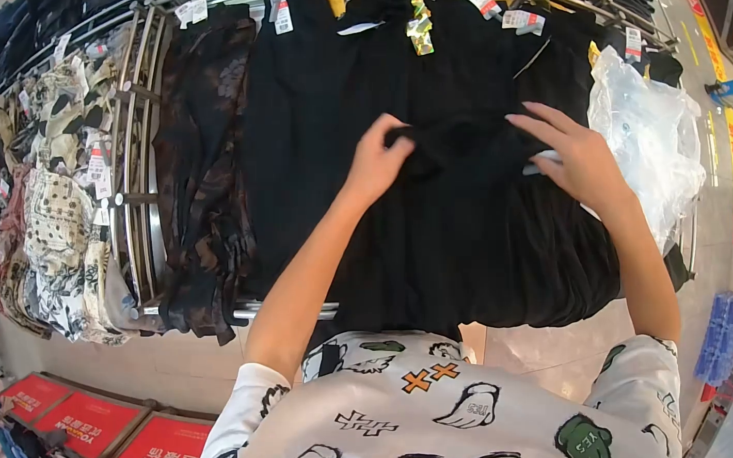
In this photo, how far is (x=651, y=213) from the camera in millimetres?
539

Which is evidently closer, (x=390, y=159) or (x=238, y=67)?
(x=390, y=159)

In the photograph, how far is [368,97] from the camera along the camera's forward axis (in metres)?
0.562

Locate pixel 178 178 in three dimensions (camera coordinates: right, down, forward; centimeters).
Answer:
(-40.3, -11.3, 59.2)

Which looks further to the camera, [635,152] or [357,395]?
[635,152]

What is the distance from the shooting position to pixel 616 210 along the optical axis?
0.261 metres

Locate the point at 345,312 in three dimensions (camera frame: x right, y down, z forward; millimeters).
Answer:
(-40, 156, 581)

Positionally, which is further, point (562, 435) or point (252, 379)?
point (252, 379)

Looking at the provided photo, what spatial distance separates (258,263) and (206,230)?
144mm

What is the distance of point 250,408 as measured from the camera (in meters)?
0.258

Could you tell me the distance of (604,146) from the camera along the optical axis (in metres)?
0.268

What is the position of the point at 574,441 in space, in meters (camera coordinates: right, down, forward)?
(0.184, 0.183, 0.185)

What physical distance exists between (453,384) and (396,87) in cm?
51.2

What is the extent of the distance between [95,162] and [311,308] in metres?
0.581

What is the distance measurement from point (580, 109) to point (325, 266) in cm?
61.4

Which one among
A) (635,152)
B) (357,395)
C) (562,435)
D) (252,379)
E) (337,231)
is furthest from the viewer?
(635,152)

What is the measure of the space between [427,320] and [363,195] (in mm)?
271

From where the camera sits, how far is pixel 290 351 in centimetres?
33.8

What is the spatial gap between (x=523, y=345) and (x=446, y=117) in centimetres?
140.8

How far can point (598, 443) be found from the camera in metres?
0.168

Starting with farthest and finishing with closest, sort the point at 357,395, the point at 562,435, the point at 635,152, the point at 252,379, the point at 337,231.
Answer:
the point at 635,152 → the point at 337,231 → the point at 357,395 → the point at 252,379 → the point at 562,435

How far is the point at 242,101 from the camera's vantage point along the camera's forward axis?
60.1 centimetres

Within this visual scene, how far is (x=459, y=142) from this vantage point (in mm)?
567
